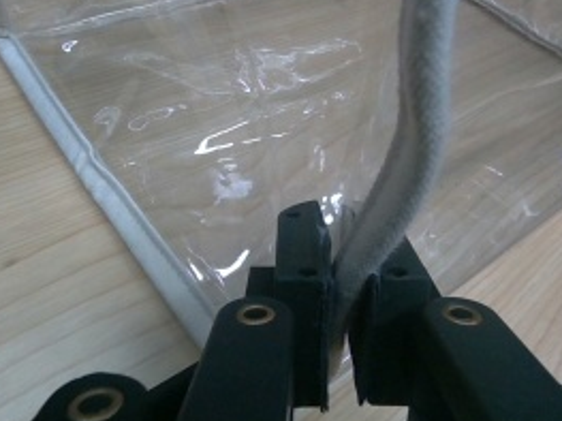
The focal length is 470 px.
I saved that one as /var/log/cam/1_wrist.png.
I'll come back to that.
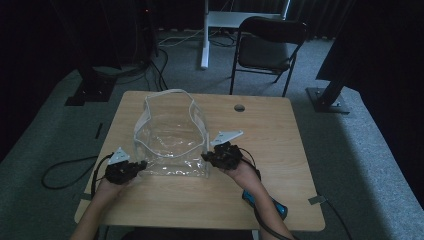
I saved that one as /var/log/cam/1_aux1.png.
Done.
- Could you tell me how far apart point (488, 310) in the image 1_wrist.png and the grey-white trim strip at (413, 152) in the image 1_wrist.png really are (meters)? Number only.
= 0.029
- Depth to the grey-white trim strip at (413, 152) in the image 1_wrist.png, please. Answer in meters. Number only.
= 0.078
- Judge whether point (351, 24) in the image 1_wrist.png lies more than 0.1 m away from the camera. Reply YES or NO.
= YES
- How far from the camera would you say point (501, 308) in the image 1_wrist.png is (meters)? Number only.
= 0.155
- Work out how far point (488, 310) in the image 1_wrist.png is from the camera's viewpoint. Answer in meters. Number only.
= 0.074
